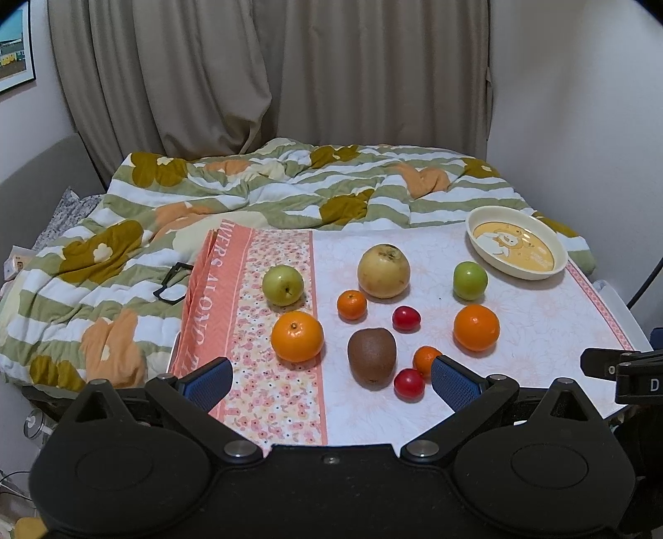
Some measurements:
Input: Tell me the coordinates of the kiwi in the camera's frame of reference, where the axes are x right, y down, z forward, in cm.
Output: (4.2, 6.1, 31.4)
